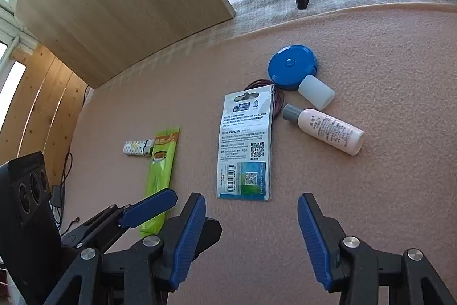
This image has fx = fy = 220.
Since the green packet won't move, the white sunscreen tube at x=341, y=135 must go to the left in the image to meet it.
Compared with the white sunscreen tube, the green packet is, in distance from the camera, farther.
